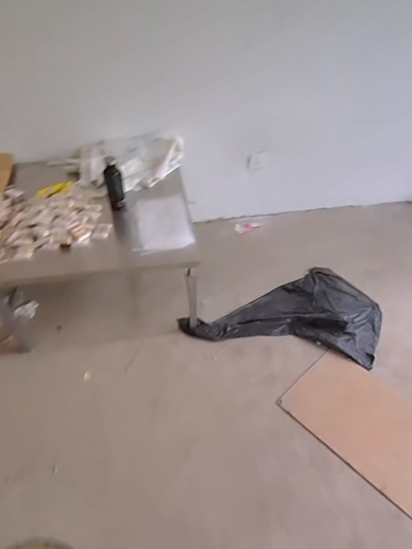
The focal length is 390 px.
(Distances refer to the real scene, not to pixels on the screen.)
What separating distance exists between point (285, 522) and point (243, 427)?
335 mm

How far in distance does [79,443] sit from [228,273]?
40.99 inches

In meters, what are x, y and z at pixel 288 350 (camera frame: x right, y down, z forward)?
(0.341, 0.315, 1.581)

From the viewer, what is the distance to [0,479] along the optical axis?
123.5cm

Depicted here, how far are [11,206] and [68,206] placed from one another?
0.227m

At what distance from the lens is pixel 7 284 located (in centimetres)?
138.3

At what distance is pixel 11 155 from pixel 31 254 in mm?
558

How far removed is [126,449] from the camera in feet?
4.506

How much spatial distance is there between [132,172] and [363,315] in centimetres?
117.5

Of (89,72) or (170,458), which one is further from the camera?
(89,72)

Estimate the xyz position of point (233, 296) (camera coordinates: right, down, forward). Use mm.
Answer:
(134, 107, 1847)

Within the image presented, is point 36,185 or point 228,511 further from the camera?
point 36,185

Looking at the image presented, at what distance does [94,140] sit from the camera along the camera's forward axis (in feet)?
5.708

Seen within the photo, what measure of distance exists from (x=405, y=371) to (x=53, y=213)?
1.473 meters

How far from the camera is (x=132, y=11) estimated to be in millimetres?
1494

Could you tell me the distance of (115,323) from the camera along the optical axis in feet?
5.376

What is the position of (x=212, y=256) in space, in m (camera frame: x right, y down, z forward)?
(0.035, -0.088, 1.995)

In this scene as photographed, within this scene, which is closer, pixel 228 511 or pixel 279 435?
pixel 228 511

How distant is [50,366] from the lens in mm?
1523

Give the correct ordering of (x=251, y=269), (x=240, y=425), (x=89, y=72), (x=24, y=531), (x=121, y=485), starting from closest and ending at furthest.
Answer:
(x=24, y=531), (x=121, y=485), (x=240, y=425), (x=89, y=72), (x=251, y=269)

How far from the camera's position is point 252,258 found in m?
2.051

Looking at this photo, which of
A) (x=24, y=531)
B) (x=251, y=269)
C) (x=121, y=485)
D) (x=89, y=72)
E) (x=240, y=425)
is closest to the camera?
(x=24, y=531)

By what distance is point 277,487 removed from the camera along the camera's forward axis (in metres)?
1.257
